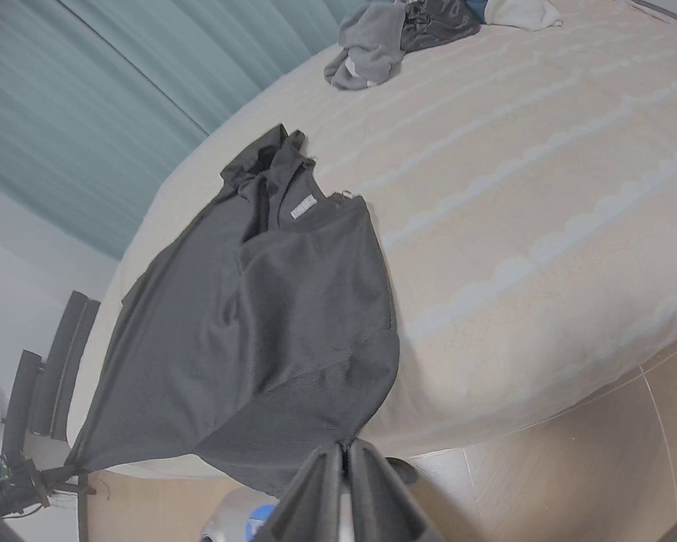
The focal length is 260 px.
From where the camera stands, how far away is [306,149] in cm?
37.5

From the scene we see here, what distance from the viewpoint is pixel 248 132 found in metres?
0.664

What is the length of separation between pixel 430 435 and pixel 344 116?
0.426 metres

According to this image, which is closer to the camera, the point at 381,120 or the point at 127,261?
the point at 381,120

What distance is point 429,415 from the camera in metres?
0.141

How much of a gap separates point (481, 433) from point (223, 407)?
0.669 ft

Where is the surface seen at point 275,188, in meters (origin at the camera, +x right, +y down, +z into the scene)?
(-0.085, -0.113, 0.343)

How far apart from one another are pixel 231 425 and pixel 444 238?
209 millimetres

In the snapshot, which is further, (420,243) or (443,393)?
(420,243)

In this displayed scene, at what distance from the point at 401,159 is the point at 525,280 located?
0.571ft

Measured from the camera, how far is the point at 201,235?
0.419m

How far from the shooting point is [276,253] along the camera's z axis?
0.772 ft

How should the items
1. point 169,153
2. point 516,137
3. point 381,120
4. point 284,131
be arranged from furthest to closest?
1. point 169,153
2. point 284,131
3. point 381,120
4. point 516,137

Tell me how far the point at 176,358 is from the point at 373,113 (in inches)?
15.94

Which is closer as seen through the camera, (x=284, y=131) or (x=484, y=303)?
(x=484, y=303)

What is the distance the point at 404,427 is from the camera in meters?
0.148

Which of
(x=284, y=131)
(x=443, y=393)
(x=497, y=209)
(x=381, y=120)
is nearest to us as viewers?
(x=443, y=393)

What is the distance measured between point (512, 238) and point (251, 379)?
0.667 feet

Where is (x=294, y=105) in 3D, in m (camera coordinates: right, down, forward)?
(-0.104, -0.403, 0.575)

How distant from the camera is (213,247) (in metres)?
0.365

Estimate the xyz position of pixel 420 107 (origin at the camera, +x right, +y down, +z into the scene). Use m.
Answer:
(0.099, -0.205, 0.290)

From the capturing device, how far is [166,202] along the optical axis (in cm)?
85.6

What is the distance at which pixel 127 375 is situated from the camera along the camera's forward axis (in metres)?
0.308
